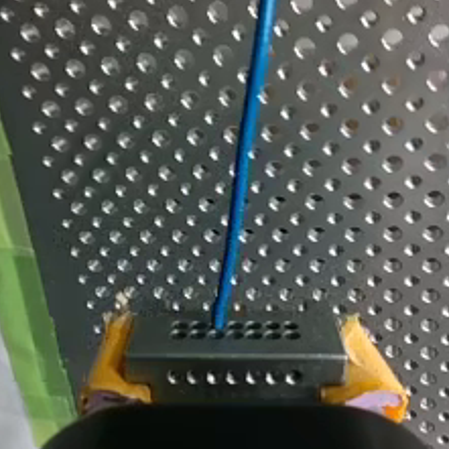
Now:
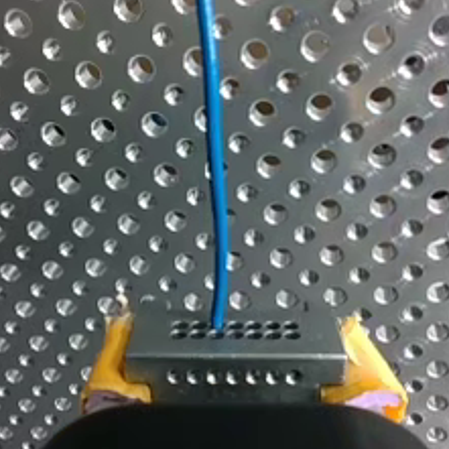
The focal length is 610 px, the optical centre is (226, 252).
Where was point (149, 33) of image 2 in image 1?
[363, 214]
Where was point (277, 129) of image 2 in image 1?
[439, 275]
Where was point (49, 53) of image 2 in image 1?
[293, 219]
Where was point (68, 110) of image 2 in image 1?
[297, 251]
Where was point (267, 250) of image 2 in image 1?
[419, 347]
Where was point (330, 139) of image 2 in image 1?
out of view
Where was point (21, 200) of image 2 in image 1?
[251, 301]
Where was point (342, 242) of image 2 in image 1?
out of view
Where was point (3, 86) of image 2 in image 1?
[257, 235]
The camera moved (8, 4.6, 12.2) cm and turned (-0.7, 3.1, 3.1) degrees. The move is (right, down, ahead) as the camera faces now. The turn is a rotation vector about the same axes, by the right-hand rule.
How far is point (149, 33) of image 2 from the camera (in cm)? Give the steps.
Same point in image 1: (363, 214)
Lens distortion: small
Corrected for the turn = (363, 214) rotated by (0.7, -3.1, -3.1) degrees = (326, 201)
Shift in x = 326 − 149 = 177 px
Pixels from centre = 326 − 226 = 100 px
Depth = (focal length × move right − pixels from centre × move ahead) ÷ shift = (610 × 8 − 100 × 12.2) ÷ 177 = (4880 − 1220) ÷ 177 = 3660 ÷ 177 = 20.7 cm
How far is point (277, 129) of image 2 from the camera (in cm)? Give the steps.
Same point in image 1: (439, 275)
Lens distortion: small
Corrected for the turn = (439, 275) rotated by (0.7, -3.1, -3.1) degrees = (403, 257)
Shift in y = 257 − 129 = 128 px
Pixels from centre = 257 − 252 = 5 px
Depth = (focal length × move down − pixels from centre × move ahead) ÷ shift = (610 × 4.6 − 5 × 12.2) ÷ 128 = (2806 − 61) ÷ 128 = 2745 ÷ 128 = 21.4 cm
